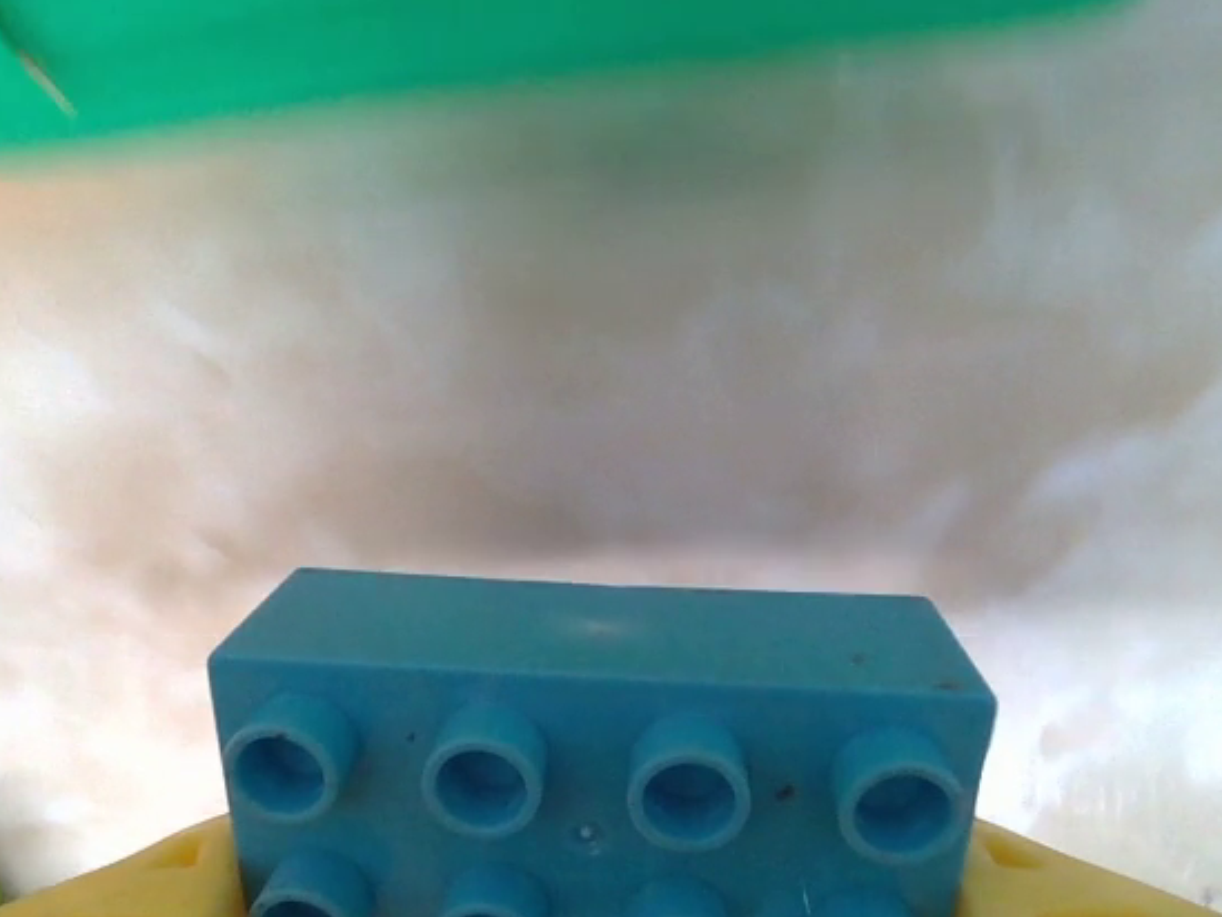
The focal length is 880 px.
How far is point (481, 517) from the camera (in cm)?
12.7
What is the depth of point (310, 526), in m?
0.130
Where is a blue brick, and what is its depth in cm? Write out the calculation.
Location: (682, 791)
Edge pixels: (225, 776), (974, 810)
Apparent size = √((974 − 225)² + (810 − 776)²) = 750 px
Real size ≈ 5.9 cm
Distance from the camera = focal length × real size ÷ apparent size = 880 × 5.9 ÷ 750 = 6.9 cm
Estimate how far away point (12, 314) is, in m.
0.127
